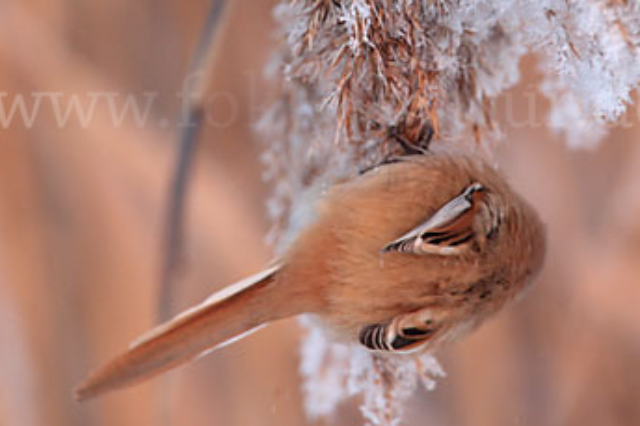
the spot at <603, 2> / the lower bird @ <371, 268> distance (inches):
4
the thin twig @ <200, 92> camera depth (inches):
14
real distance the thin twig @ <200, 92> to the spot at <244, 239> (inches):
4
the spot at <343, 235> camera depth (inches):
14
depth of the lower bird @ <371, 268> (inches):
14
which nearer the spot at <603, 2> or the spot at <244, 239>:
spot at <603, 2>
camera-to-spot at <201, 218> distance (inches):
18
